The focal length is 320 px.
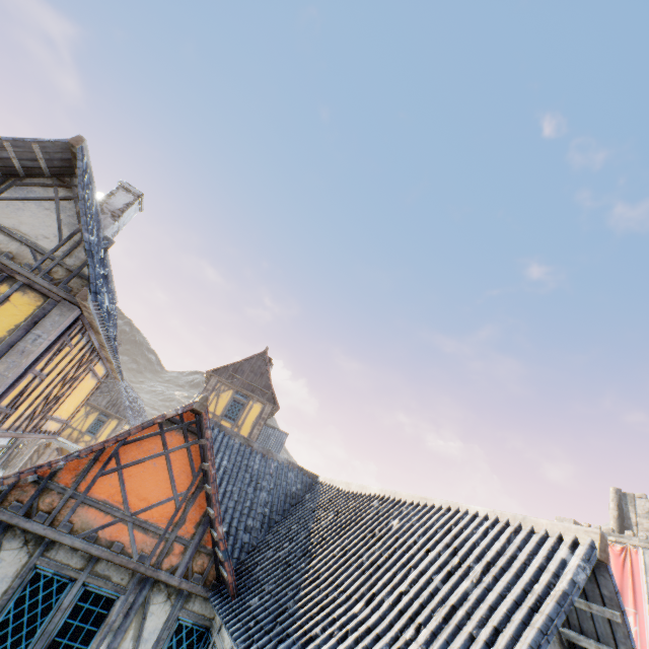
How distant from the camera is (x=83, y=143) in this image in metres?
7.36

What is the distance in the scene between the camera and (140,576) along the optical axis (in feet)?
20.3

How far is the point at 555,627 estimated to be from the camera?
3236mm

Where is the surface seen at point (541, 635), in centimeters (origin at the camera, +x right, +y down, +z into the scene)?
(210, 302, 315)

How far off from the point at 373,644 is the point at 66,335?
324 inches

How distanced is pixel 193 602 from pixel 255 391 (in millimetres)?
13994

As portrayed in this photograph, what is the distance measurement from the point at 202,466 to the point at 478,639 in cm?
529

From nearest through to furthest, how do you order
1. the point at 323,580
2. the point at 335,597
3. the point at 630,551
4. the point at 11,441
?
the point at 335,597 < the point at 323,580 < the point at 11,441 < the point at 630,551

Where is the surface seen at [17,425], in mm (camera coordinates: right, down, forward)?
(-7762, 2553, 8211)

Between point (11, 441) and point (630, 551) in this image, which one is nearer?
point (11, 441)

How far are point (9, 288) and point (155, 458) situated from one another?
4783mm

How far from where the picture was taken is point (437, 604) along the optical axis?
13.0ft

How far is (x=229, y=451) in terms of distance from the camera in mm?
9086

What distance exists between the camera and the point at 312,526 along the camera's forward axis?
735 centimetres

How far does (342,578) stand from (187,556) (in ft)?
10.2

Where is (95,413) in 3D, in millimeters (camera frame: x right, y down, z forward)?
(-17881, 6938, 25375)

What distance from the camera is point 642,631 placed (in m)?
23.5

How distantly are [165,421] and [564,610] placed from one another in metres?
6.76

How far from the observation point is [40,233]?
739 centimetres

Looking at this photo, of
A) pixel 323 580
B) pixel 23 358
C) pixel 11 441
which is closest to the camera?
pixel 323 580

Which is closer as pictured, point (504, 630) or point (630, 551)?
point (504, 630)

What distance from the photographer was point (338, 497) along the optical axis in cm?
839

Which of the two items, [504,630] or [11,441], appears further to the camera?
[11,441]
